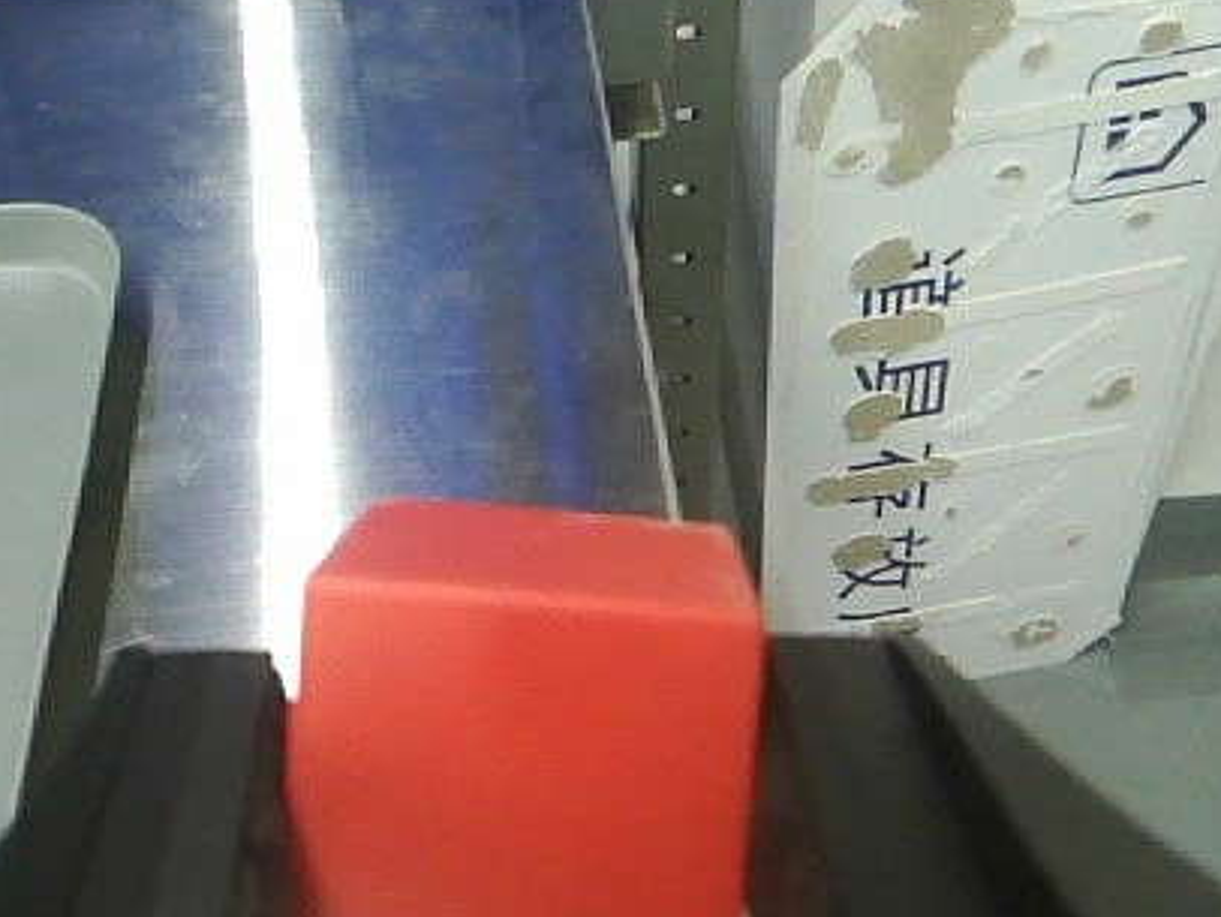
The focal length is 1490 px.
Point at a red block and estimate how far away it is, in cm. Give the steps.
Location: (530, 705)
Opposite edges: (290, 761), (749, 798)
Size in pixels = sqrt((749 - 290)^2 + (798 - 761)^2) = 460 px
Physical size ≈ 3.1 cm
Depth = focal length * physical size / size in pixels = 1490 * 3.1 / 460 = 10.0 cm
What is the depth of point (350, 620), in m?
0.10
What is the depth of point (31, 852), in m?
0.09
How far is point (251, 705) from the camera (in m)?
0.10
